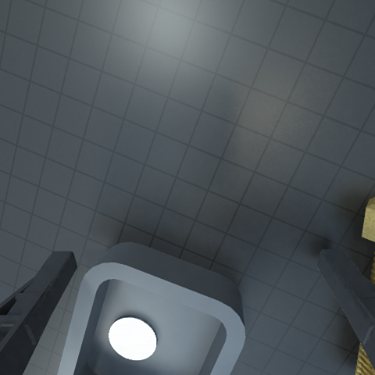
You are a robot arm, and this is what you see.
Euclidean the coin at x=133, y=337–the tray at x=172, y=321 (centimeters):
2.3
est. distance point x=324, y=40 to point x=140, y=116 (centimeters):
7.8
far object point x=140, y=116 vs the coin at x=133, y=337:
coin at x=133, y=337
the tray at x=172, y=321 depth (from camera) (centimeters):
13.3
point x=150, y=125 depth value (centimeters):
11.5
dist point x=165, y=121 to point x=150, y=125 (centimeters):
0.7
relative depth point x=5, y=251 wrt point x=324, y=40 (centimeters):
4.2
